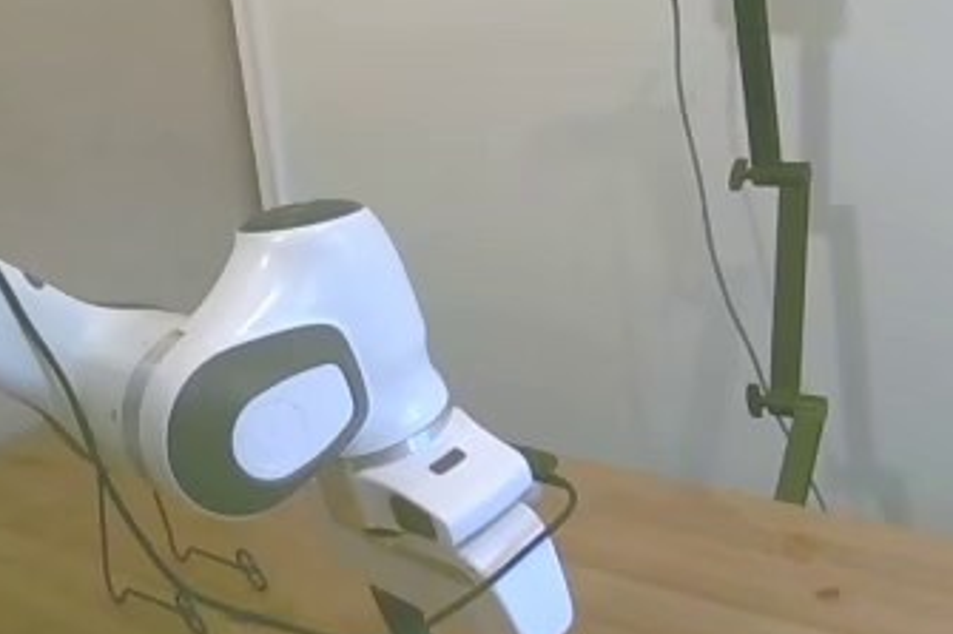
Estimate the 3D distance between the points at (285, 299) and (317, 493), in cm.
19.7
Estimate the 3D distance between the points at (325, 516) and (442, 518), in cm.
16.5
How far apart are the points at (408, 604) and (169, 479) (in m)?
0.242
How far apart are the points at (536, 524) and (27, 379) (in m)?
0.278
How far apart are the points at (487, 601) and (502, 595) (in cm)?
2.5
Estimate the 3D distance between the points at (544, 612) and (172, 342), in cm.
23.7
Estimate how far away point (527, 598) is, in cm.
57.0
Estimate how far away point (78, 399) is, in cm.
60.0
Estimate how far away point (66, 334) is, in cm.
60.1
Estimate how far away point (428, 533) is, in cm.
57.4
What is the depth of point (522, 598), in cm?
56.8
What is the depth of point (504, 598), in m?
0.564
